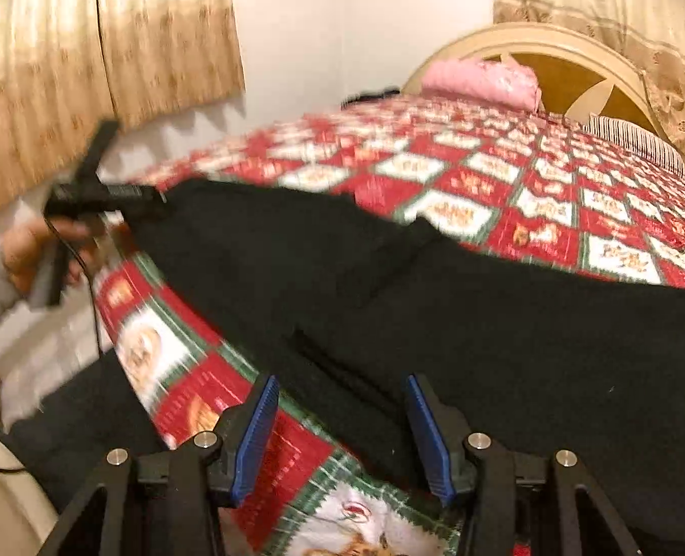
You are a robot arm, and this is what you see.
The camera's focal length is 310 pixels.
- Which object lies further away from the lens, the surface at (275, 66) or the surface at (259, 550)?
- the surface at (275, 66)
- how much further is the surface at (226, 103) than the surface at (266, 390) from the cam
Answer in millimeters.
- 1315 mm
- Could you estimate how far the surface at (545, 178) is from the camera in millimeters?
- 382 mm
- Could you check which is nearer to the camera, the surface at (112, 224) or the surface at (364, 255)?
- the surface at (364, 255)
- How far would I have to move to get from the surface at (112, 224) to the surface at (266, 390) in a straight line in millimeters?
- 429 mm
